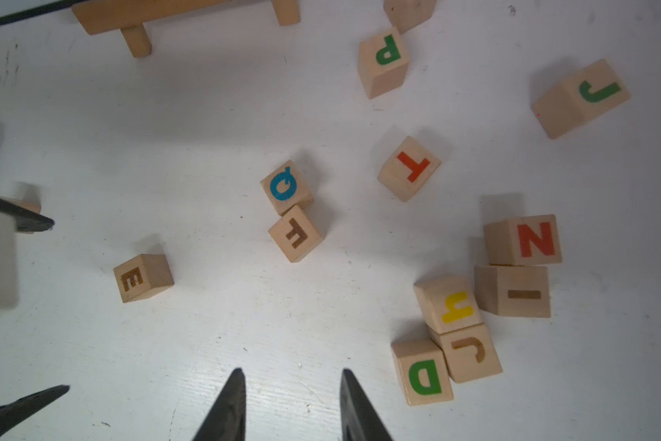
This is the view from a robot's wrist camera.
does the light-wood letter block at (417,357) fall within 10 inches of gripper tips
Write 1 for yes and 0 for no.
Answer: 1
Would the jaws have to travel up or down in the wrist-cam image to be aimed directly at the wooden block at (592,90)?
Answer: up
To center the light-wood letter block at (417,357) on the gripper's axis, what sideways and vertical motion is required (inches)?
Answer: 3.2 inches right, then 2.3 inches down
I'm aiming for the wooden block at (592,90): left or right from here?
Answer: right
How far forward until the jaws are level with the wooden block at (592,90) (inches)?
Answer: 5.1 inches
